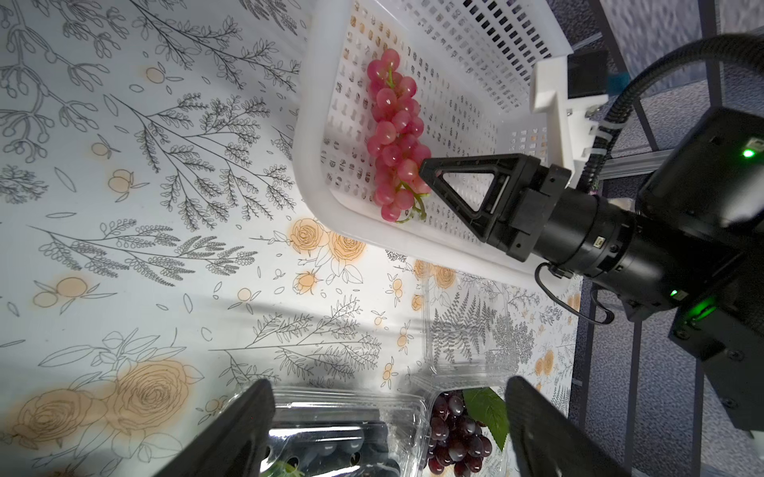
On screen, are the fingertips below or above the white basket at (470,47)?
below

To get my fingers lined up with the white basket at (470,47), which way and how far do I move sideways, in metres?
0.096 m to the right

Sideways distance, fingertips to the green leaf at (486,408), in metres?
0.119 m to the right

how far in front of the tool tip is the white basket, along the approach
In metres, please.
0.298 m

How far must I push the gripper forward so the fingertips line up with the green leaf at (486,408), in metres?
0.135 m

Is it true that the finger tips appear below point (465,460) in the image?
no

